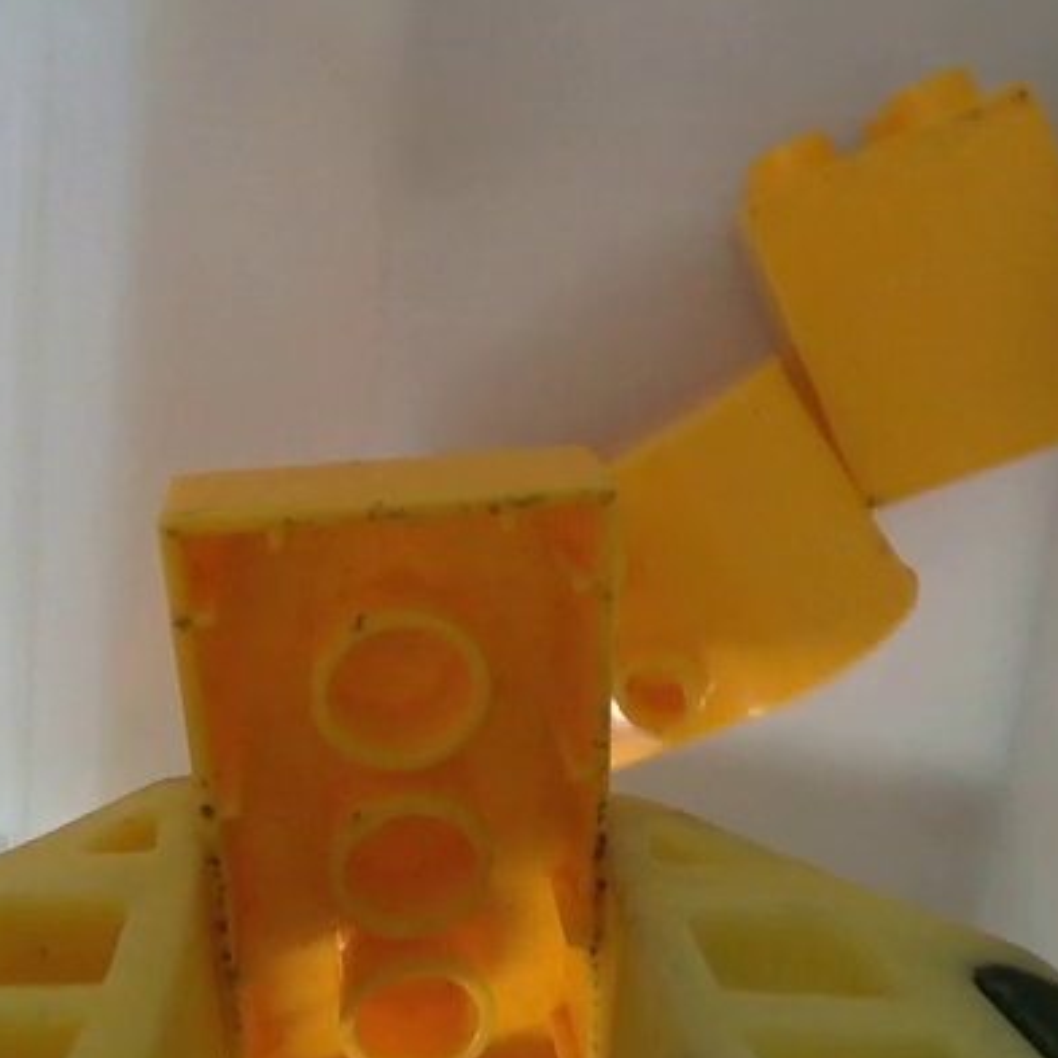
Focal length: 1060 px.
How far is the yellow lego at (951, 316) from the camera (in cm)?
12.3
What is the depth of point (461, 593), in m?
0.076
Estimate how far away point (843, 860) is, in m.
0.161
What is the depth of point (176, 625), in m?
0.074
